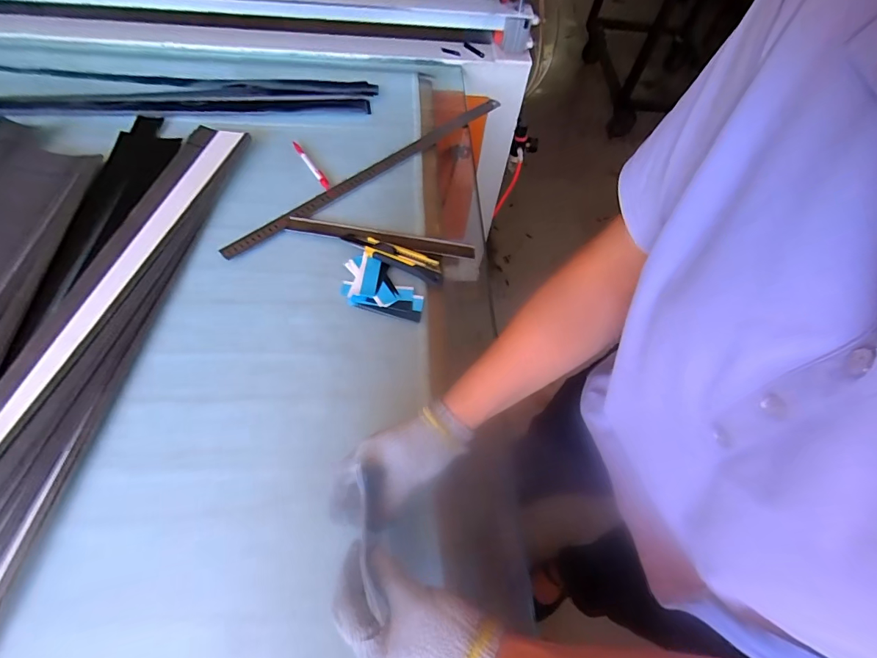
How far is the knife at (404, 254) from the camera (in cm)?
62.2
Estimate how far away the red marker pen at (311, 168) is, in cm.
71.3
